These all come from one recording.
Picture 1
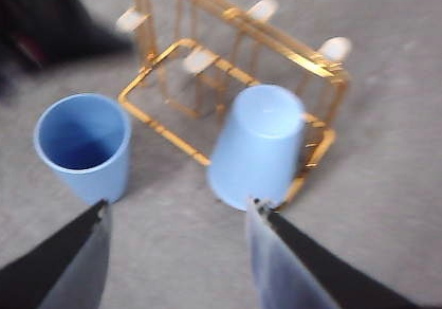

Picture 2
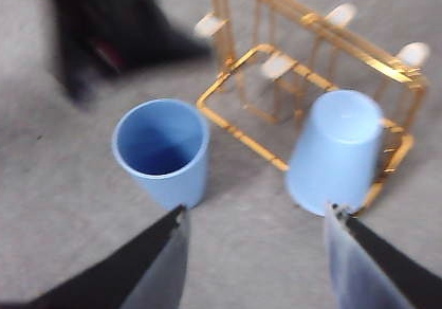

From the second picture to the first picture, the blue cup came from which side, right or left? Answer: Right
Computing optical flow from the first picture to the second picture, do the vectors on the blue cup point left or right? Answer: Right
